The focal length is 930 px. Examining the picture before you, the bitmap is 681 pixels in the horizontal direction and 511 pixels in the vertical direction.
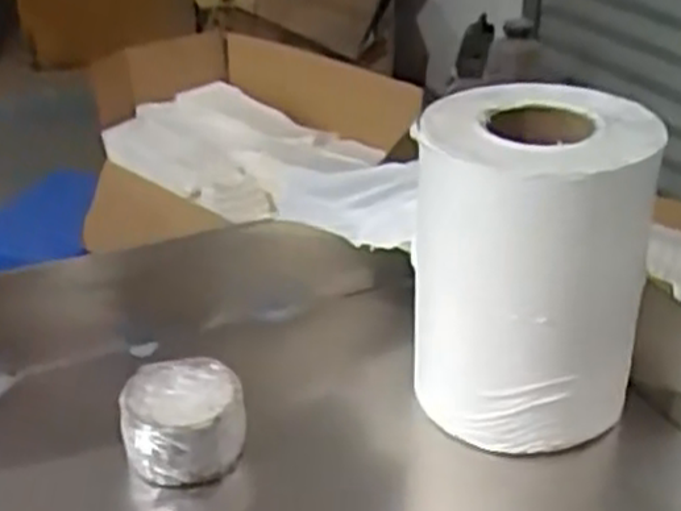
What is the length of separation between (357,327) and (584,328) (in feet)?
1.05

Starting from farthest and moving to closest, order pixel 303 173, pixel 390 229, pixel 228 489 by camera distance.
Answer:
1. pixel 303 173
2. pixel 390 229
3. pixel 228 489

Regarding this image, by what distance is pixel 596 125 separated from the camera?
25.22 inches

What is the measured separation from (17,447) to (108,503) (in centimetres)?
10.0

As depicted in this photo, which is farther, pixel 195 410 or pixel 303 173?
pixel 303 173

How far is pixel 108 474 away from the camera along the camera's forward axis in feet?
2.80

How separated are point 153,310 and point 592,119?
413 millimetres

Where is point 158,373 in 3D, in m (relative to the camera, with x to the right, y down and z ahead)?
(-0.135, 0.088, 0.692)

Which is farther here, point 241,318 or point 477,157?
point 241,318

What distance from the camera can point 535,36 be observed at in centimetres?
241.6

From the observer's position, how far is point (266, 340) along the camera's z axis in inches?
33.95

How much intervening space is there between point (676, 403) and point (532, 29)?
184.2cm

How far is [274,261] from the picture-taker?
85.3 centimetres

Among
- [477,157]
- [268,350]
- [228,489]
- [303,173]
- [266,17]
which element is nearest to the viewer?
[477,157]

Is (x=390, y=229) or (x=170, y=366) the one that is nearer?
(x=170, y=366)

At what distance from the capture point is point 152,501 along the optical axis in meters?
0.67

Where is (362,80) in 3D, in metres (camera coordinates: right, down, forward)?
(0.048, -0.377, 2.000)

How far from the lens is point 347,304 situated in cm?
89.7

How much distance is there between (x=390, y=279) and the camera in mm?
854

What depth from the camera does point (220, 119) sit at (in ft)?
7.22

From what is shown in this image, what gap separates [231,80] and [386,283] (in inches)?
62.80

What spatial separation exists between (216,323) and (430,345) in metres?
0.21

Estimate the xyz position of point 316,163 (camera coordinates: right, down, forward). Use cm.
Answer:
(-5.5, -21.3, 215.6)
